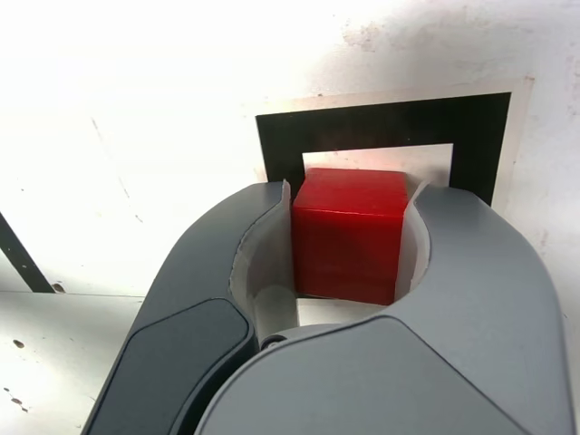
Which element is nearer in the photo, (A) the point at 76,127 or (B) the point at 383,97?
(B) the point at 383,97

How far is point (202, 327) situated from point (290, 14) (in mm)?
112

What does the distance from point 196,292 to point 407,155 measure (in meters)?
0.107

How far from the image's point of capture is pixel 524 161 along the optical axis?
0.140 metres

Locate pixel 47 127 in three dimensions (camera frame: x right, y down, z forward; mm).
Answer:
(-118, -45, 172)

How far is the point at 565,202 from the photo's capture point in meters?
0.145

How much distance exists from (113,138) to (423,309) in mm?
160

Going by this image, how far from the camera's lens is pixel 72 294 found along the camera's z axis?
0.798 ft

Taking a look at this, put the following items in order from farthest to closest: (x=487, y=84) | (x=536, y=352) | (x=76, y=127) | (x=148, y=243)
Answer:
(x=148, y=243)
(x=76, y=127)
(x=487, y=84)
(x=536, y=352)

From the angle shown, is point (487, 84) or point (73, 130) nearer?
point (487, 84)

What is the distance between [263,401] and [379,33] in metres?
0.123

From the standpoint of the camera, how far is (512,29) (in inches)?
4.61

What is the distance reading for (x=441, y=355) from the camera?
0.185ft

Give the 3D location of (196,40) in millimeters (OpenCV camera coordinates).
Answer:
(-36, -70, 138)

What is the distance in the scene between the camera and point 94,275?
0.745ft

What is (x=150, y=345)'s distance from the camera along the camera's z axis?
68 mm

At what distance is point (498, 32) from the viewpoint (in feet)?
0.388

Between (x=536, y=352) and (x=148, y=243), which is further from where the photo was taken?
(x=148, y=243)

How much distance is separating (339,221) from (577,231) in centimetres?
11.4

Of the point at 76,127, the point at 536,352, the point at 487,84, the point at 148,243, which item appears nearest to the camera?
the point at 536,352

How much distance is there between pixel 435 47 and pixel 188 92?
0.098m

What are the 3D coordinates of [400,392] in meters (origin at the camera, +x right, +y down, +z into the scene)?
(0.017, 0.026, 0.052)

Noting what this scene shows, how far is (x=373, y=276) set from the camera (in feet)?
0.394
